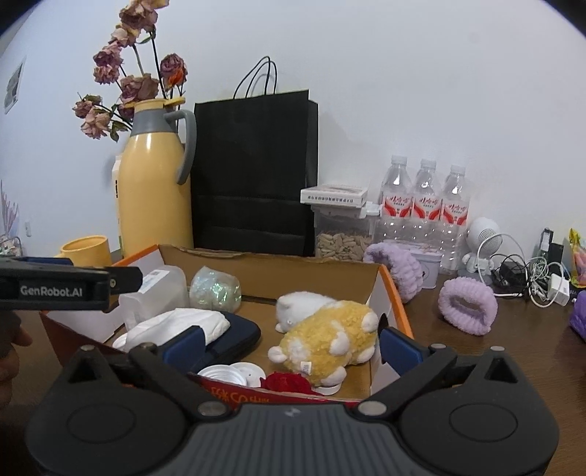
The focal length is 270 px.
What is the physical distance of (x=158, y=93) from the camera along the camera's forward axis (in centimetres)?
42.8

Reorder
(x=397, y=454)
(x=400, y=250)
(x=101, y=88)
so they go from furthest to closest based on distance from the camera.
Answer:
(x=101, y=88), (x=400, y=250), (x=397, y=454)

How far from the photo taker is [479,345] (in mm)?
275

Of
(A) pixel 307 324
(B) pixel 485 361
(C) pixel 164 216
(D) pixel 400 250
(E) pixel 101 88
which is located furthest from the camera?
(E) pixel 101 88

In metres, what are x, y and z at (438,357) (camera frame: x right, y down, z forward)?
(0.049, 0.031, 0.079)

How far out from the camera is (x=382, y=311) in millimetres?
275

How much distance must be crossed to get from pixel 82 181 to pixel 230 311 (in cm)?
89.8

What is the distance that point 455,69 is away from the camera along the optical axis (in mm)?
393

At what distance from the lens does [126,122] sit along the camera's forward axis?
49.0 cm

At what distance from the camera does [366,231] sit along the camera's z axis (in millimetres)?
444

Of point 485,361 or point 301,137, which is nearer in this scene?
point 485,361

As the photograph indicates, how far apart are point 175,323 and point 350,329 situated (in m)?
0.159

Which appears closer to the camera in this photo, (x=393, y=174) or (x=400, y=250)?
(x=400, y=250)

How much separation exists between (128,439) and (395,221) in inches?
20.84

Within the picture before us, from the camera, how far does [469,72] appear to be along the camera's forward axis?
1.262ft

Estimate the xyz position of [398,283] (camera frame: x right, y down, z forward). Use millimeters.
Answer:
(147, 27, 362)

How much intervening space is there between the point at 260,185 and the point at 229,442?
479 mm

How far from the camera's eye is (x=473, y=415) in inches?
1.78

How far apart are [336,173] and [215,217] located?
26.5 centimetres

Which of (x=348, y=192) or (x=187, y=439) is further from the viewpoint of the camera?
(x=348, y=192)

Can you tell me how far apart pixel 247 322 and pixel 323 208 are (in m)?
0.239

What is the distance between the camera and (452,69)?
39.5 centimetres

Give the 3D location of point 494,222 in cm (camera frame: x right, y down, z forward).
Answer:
(41.3, -8.5, 44.2)
